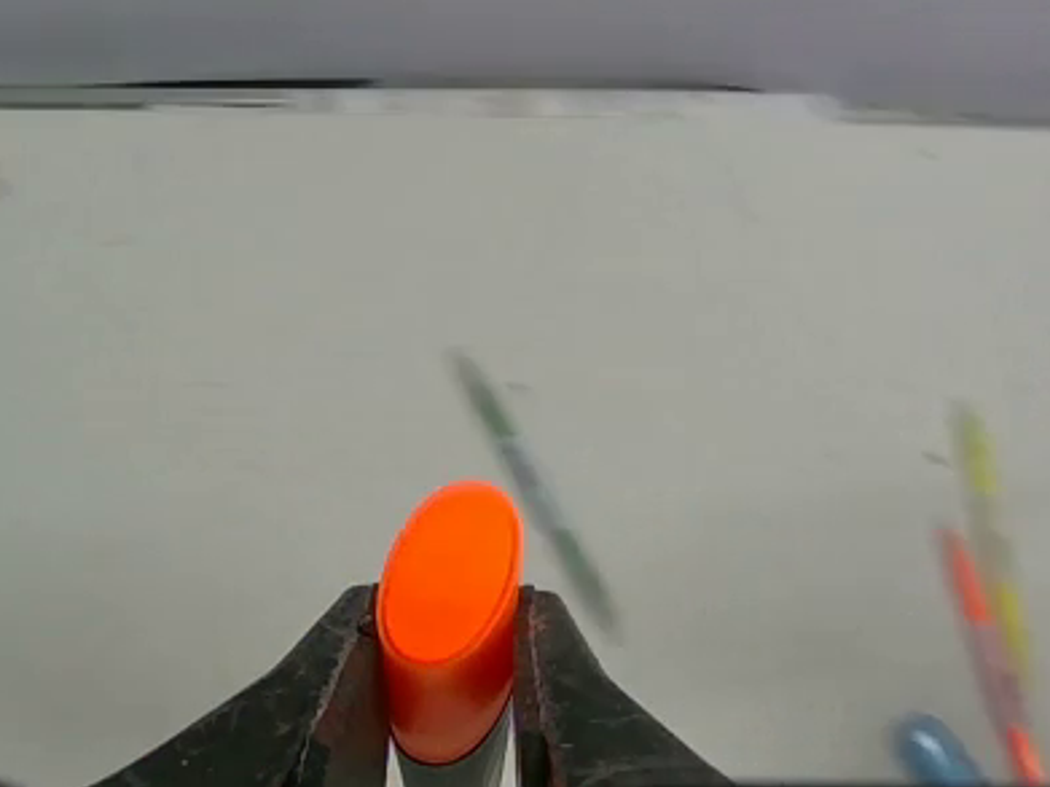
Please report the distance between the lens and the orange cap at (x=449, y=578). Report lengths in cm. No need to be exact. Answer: 13
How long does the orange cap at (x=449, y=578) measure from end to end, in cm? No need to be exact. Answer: 4
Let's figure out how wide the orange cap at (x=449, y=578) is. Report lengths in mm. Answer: 16
